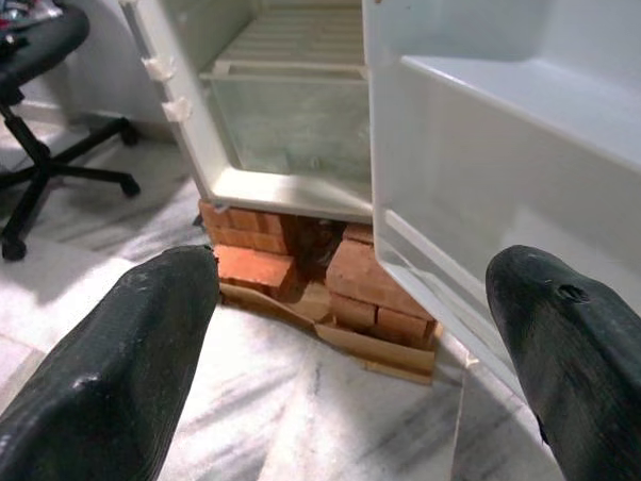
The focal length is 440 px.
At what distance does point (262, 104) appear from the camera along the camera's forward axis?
792 mm

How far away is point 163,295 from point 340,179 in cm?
80.6

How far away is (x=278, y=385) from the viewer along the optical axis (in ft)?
2.775

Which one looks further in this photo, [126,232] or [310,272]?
[126,232]

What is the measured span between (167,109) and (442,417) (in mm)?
727

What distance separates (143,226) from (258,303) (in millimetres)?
477

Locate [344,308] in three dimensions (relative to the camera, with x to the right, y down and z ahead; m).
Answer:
(0.045, 0.130, 0.829)

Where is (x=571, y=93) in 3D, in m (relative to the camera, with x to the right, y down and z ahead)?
(0.193, -0.114, 0.329)

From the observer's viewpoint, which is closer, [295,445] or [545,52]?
[545,52]

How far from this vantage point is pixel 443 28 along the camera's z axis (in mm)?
386

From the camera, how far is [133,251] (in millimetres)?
1141

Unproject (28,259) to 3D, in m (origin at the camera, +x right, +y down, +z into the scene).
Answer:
(-0.791, 0.051, 1.172)

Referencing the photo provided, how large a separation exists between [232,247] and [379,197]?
21.04 inches

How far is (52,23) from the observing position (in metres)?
1.035

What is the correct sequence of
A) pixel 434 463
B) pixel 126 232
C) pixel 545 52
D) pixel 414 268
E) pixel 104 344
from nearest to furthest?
1. pixel 104 344
2. pixel 545 52
3. pixel 414 268
4. pixel 434 463
5. pixel 126 232

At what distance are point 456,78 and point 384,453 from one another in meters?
0.632

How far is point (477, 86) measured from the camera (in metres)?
0.359

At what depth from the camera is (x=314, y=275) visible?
1002mm

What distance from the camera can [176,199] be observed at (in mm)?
1263

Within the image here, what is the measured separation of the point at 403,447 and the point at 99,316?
2.583ft

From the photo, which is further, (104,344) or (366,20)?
(366,20)

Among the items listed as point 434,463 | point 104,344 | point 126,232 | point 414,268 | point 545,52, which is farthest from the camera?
point 126,232

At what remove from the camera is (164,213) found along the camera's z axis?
1.227 meters
